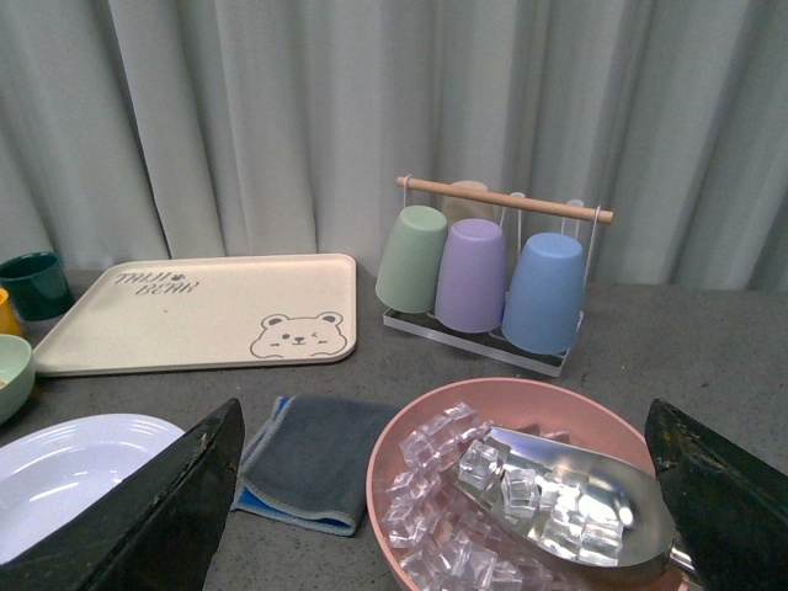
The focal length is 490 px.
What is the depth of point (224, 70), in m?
0.604
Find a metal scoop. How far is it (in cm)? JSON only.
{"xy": [619, 483], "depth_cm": 30.7}
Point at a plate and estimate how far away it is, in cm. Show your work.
Pixel: (230, 310)
Opposite edges: (60, 321), (355, 306)
Apparent size = √((355 − 60)² + (321 − 306)²) = 295 px
Physical size ≈ 38.5 cm
Depth = focal length × physical size ÷ apparent size = 490 × 38.5 ÷ 295 = 63.9 cm
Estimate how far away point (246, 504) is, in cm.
40.6
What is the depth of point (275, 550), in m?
0.377
